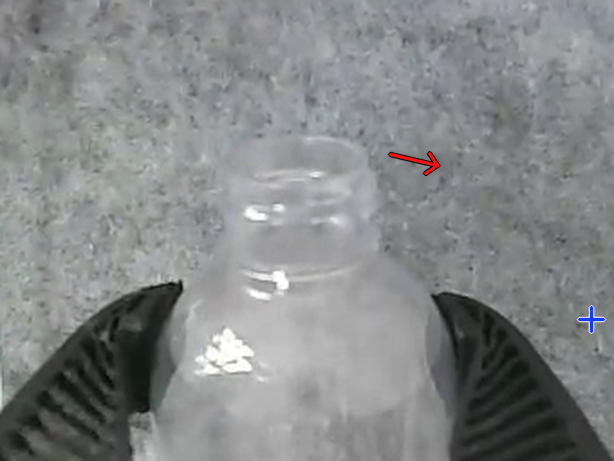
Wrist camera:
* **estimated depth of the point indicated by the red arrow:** 18.5 cm
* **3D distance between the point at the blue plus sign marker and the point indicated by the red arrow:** 4.7 cm
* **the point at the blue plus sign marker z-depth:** 18.1 cm
